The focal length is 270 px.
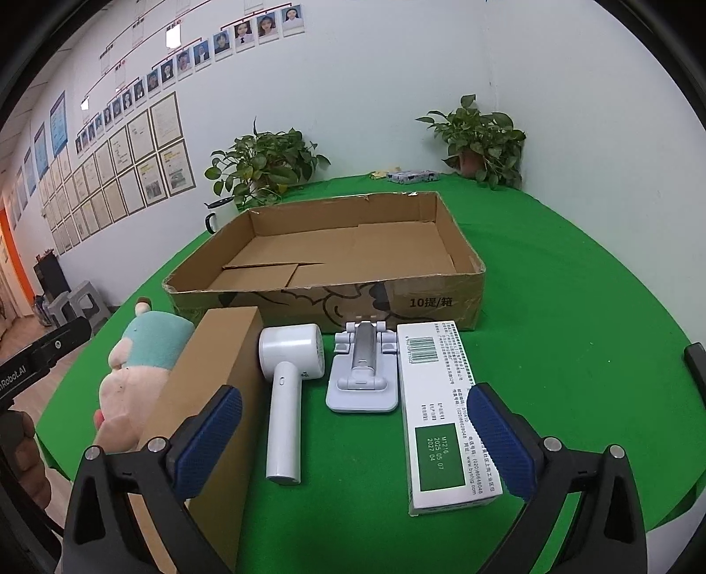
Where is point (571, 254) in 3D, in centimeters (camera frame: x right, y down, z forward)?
(44.6, -10.6, 41.9)

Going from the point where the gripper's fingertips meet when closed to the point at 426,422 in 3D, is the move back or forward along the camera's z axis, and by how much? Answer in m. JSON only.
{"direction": "forward", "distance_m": 0.050}

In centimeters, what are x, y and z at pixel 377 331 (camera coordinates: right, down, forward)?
(2.4, 2.5, 27.8)

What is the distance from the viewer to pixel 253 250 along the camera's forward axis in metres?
0.56

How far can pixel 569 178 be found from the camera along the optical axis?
523 mm

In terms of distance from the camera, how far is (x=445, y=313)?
288 mm

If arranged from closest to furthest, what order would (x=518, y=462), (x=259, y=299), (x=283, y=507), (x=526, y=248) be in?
(x=518, y=462) < (x=283, y=507) < (x=259, y=299) < (x=526, y=248)

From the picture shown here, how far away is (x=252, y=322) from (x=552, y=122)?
0.94 m

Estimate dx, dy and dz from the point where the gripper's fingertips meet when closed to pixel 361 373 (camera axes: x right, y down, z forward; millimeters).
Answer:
(6, 24, 111)

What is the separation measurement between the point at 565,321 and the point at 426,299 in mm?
208

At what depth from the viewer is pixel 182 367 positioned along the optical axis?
0.639 feet

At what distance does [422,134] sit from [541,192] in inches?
24.07

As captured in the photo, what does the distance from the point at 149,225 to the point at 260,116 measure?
110.7 cm

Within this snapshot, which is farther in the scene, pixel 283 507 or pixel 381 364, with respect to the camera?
pixel 381 364

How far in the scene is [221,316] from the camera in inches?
9.94

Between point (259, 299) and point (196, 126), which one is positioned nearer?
point (259, 299)

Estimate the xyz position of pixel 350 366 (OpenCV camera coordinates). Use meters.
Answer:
(-0.003, 0.056, 0.251)

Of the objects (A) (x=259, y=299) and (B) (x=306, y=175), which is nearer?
(A) (x=259, y=299)

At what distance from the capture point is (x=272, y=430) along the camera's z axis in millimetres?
195

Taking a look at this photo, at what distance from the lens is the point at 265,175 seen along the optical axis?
3.108ft

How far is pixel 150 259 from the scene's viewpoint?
1610 mm

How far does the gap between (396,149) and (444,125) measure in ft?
0.86

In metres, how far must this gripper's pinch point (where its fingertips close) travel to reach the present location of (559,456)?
0.10

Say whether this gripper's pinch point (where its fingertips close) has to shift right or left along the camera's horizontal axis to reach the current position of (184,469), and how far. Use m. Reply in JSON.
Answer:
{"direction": "left", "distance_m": 0.051}

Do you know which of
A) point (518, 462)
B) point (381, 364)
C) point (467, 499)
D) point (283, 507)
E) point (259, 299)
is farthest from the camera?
point (259, 299)

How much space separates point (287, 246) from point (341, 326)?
11.88 inches

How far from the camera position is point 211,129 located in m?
1.07
